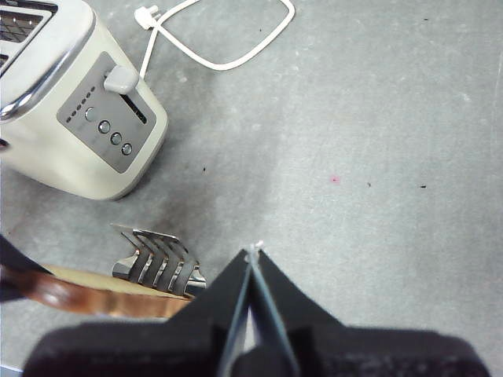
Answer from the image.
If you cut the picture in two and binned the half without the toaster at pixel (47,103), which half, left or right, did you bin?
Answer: right
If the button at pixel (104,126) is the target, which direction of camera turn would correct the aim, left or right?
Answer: left
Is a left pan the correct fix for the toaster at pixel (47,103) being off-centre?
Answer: yes
